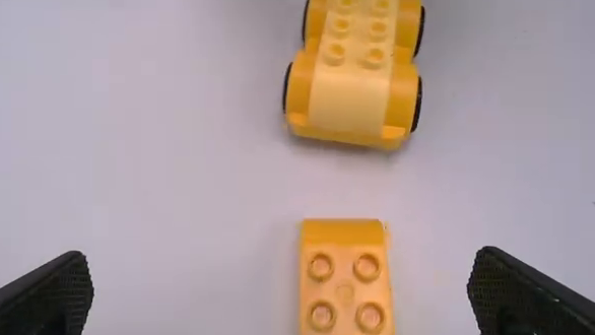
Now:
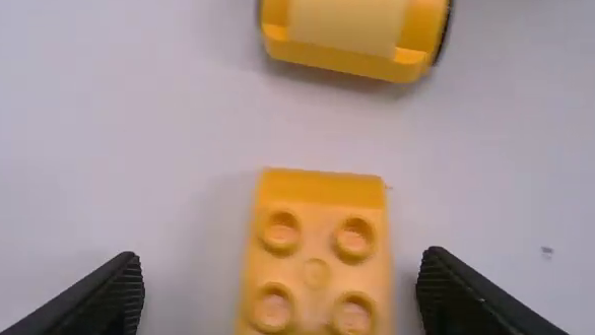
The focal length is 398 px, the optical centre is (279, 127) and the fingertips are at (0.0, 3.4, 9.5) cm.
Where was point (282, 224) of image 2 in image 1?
[320, 261]
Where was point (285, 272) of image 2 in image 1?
[326, 292]
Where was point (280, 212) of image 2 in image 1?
[318, 253]
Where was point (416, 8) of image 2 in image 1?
[396, 96]
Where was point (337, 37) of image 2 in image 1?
[342, 123]
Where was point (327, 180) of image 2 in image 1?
[345, 227]
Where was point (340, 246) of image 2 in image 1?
[358, 272]
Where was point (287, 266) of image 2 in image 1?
[327, 287]
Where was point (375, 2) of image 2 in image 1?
[367, 100]
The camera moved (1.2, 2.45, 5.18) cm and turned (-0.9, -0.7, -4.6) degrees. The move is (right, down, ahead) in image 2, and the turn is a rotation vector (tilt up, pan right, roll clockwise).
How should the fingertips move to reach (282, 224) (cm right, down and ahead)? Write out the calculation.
Same point in image 1: (320, 261)
Lens distortion: small
With the camera's turn undone = (320, 261) rotated by (0.9, 0.7, 4.6) degrees = (314, 257)
Disparity in y = 257 − 224 = 33 px
Pixels from centre = 257 − 127 = 130 px
Depth = (focal length × move down − pixels from centre × move ahead) / disparity = (398 × 2.45 − 130 × 5.18) / 33 = (975.1 − 673.4) / 33 = 301.7 / 33 = 9.1 cm
Right of the camera = (x − centre x) × depth / focal length = (282 − 279) × 9.1 / 398 = 0.1 cm
Down from the camera = (y − centre y) × depth / focal length = (224 − 127) × 9.1 / 398 = 2.2 cm
From the fingertips = (right, down, depth) − fingertips = (0.1, 2.2, 9.1) − (0.0, 3.4, 9.5) = (0.1, -1.2, -0.4) cm
If I closed now, would that point be between the fingertips? maybe
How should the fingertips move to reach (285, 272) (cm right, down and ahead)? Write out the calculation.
Same point in image 1: (326, 292)
Lens distortion: small
With the camera's turn undone = (326, 292) rotated by (0.9, 0.7, 4.6) degrees = (318, 288)
Disparity in x = 318 − 285 = 33 px
Pixels from centre = 318 − 279 = 39 px
Depth = (focal length × move right − pixels from centre × move ahead) / disparity = (398 × 1.2 − 39 × 5.18) / 33 = (477.6 − 202.02) / 33 = 275.58 / 33 = 8.4 cm
Right of the camera = (x − centre x) × depth / focal length = (285 − 279) × 8.4 / 398 = 0.1 cm
Down from the camera = (y − centre y) × depth / focal length = (272 − 127) × 8.4 / 398 = 3.1 cm
From the fingertips = (right, down, depth) − fingertips = (0.1, 3.1, 8.4) − (0.0, 3.4, 9.5) = (0.1, -0.3, -1.1) cm
If I closed now, would that point be between the fingertips? yes
